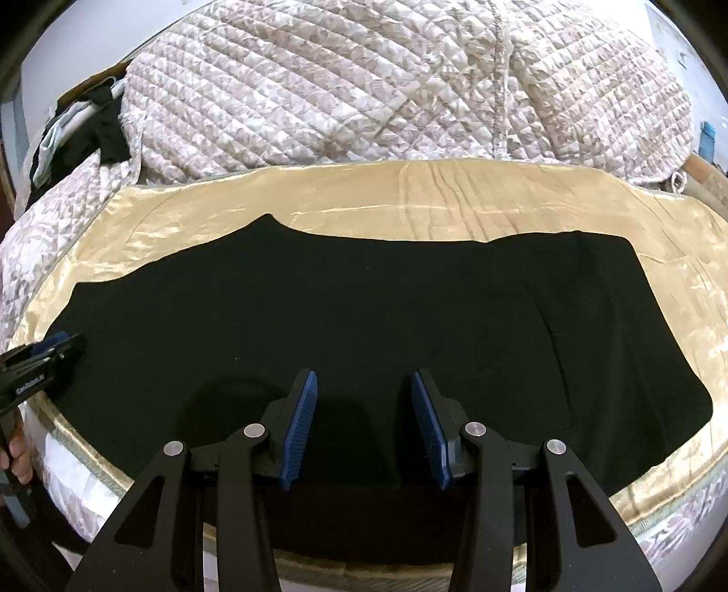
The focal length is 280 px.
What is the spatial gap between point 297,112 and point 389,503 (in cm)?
53.7

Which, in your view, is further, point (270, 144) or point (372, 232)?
point (270, 144)

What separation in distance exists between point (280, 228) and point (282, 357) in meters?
0.129

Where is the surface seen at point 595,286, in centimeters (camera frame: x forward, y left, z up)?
(13.2, -14.8, 1.2)

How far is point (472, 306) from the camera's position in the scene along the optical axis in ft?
0.495

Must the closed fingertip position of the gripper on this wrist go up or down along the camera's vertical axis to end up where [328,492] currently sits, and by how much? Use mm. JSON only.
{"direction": "down", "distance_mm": 42}

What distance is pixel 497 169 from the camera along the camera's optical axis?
33.5cm

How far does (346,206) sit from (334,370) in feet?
0.666

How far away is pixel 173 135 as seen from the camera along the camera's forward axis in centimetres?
41.3

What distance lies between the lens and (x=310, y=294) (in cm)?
17.6

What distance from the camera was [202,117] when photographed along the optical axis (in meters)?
0.403

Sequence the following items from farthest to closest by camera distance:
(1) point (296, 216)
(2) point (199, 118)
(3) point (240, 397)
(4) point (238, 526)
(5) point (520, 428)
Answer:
(2) point (199, 118)
(1) point (296, 216)
(3) point (240, 397)
(5) point (520, 428)
(4) point (238, 526)

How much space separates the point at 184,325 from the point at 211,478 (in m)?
0.144

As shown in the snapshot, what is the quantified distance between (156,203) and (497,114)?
2.103ft

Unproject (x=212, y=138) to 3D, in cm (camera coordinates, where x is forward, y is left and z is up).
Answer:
(42.5, 29.7, 33.2)

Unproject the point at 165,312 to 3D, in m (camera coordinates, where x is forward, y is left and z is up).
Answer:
(0.184, 0.156, -0.005)

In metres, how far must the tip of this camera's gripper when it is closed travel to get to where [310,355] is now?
0.035

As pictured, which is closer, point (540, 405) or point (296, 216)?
point (540, 405)

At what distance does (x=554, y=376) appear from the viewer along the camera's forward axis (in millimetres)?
109

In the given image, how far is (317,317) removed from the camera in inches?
6.42

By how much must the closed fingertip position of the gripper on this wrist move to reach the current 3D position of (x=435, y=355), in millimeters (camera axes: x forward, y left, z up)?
(5, -35, 12)

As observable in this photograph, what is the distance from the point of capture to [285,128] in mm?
415

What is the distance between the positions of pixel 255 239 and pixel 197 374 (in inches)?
4.98

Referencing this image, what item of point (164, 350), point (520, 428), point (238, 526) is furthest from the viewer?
point (164, 350)

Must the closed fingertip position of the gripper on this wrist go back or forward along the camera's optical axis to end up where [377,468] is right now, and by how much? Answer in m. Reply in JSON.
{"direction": "back", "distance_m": 0.025}

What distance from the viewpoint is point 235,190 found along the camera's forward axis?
15.12 inches
